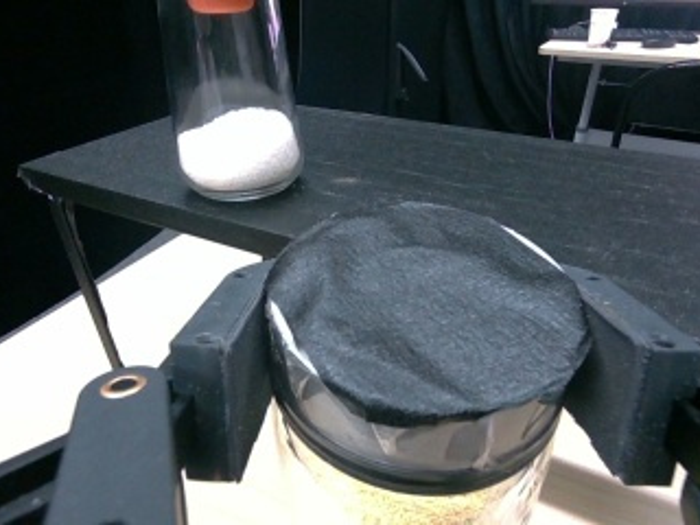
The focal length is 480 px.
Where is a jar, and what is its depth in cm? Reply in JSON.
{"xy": [226, 66], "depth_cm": 20.9}
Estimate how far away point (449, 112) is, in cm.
226.3
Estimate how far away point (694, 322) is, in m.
0.163
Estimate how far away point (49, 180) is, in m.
0.285
